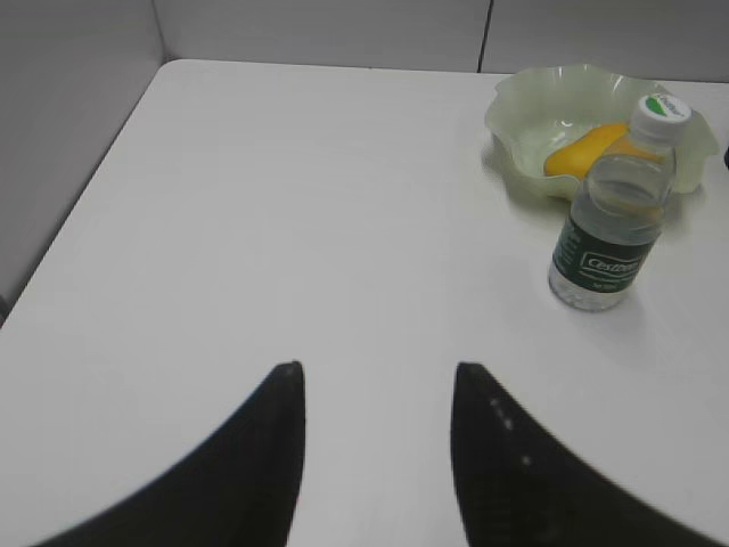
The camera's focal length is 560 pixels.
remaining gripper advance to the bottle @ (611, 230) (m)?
Around 0.266 meters forward.

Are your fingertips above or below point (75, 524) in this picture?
In the picture, the fingertips are above point (75, 524).

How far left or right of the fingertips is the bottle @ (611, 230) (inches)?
About 6.5 inches to the right.

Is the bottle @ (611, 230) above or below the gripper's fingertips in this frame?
In the frame, the bottle @ (611, 230) is above the gripper's fingertips.

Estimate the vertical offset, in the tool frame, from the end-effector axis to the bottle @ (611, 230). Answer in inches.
It's 2.0 inches down in the gripper's frame.

